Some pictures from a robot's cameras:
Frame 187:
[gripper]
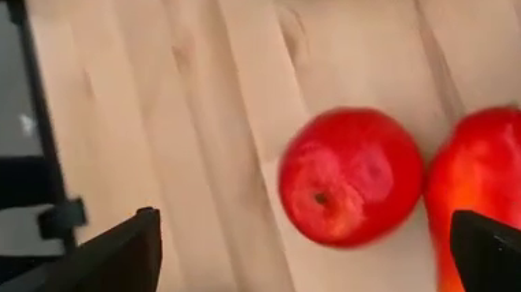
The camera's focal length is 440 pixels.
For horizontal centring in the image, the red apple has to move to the left.
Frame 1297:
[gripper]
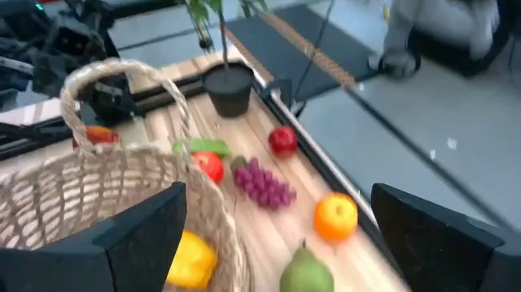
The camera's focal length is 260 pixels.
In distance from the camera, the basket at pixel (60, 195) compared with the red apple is closer.
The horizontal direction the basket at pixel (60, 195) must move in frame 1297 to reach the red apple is right.
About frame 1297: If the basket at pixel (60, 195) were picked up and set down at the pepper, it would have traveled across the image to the right.
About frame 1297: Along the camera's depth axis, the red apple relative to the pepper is farther.
